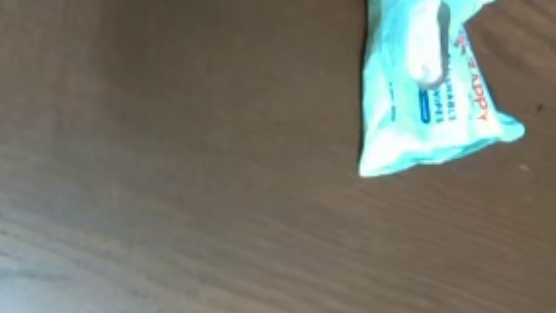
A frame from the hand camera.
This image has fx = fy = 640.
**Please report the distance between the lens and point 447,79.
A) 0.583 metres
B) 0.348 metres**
B)

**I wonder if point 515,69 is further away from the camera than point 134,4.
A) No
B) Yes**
B)

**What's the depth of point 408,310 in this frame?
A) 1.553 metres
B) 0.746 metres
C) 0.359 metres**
C)

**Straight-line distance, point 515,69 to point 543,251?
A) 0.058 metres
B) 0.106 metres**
B)

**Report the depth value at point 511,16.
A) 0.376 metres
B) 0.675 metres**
A)

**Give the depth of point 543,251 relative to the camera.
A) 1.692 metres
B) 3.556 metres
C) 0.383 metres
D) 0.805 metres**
C)

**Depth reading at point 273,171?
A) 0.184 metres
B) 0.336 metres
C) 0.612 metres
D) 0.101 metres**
B)

